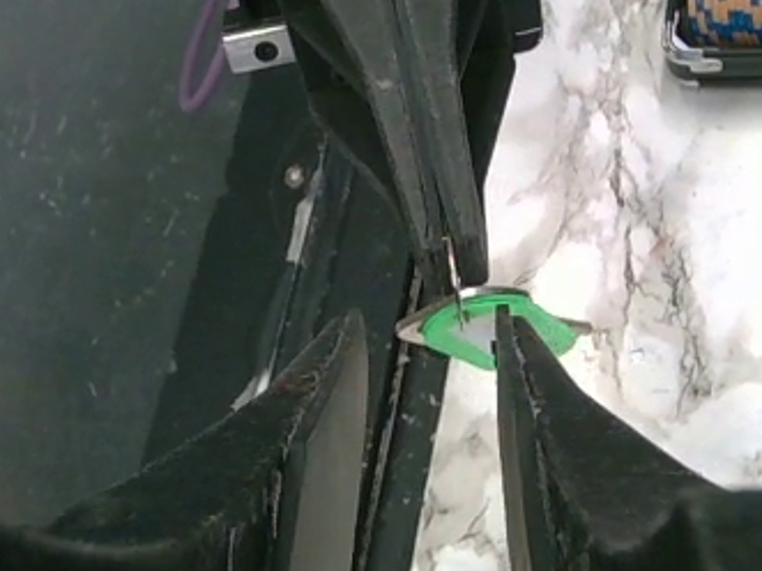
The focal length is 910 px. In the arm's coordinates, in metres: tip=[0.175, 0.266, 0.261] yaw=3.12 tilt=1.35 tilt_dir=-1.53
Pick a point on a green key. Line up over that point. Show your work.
Green key: at (456, 328)
Spot straight below the gripper: (464, 368)
Error right in the picture ≈ 0.000 m
Error up in the picture ≈ 0.006 m
Picture right, in the arm's axes = (cos(yaw), sin(yaw)) = (cos(3.12), sin(3.12)) = (-1.000, 0.022)
Picture up, in the arm's axes = (-sin(yaw), cos(yaw)) = (-0.022, -1.000)
Move = error right × picture right + error up × picture up = 0.000 × (-1.000, 0.022) + 0.006 × (-0.022, -1.000) = (0.000, -0.006) m
New position = tip + move = (0.175, 0.266) + (0.000, -0.006) = (0.175, 0.260) m
Distance to move = √(0.000² + (-0.006)²) = 0.006 m
Lined up to begin with (within 0.02 m)? 0.006 < 0.02, so yes
